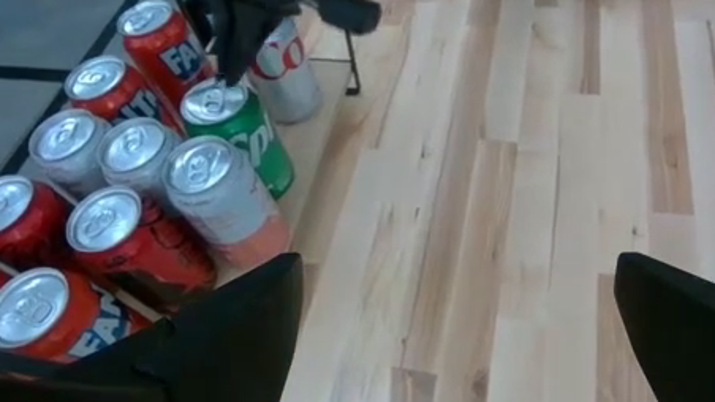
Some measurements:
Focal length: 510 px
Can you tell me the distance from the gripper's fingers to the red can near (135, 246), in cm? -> 32.4 cm.
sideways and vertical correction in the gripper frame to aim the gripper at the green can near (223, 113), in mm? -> The sideways and vertical offset from the gripper's axis to the green can near (223, 113) is 162 mm to the left and 30 mm down.
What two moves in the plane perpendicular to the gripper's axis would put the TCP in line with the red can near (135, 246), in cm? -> Aligning the claw with the red can near (135, 246) in the tool frame takes 20.6 cm to the left and 10.7 cm down.
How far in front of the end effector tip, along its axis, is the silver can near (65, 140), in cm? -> Approximately 30.0 cm.
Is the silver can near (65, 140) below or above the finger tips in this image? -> In the image, the silver can near (65, 140) is above the finger tips.
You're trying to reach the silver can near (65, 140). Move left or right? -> Left, no doubt.
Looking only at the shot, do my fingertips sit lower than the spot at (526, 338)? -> No.
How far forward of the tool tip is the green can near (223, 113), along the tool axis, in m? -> 0.307 m along the approach axis.
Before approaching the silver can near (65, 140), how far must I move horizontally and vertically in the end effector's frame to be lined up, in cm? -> It's 29.1 cm to the left and 5.0 cm down.
